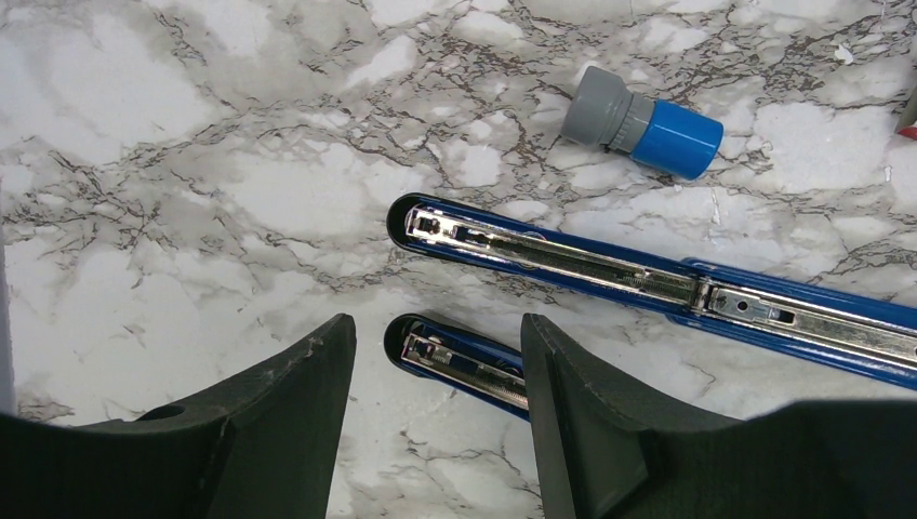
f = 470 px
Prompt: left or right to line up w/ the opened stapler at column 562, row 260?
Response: right

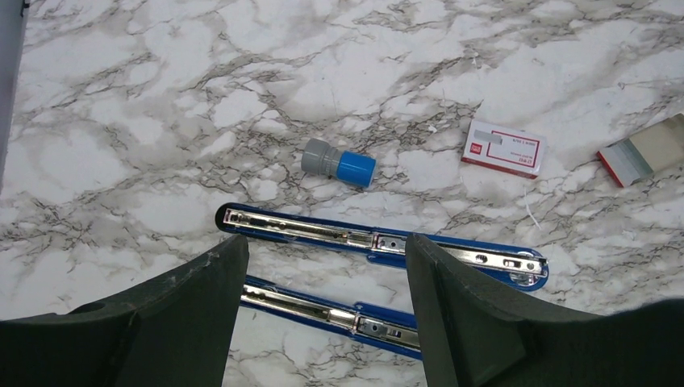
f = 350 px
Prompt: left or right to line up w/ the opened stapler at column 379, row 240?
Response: right

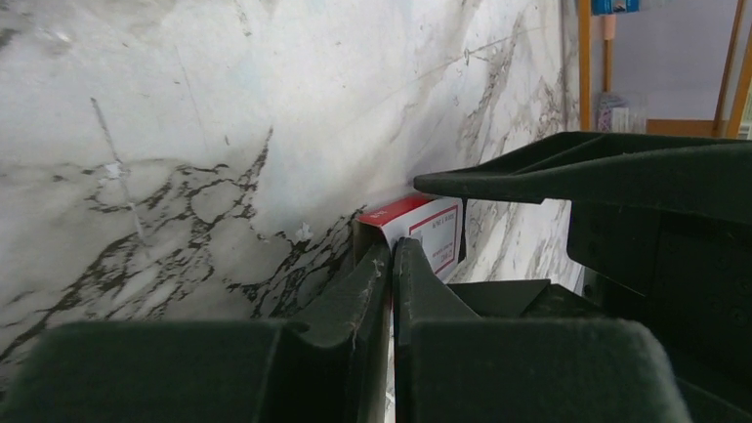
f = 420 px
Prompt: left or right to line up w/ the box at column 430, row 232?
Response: right

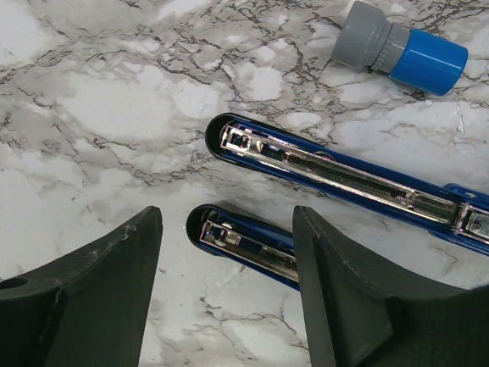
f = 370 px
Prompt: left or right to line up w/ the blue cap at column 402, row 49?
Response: right

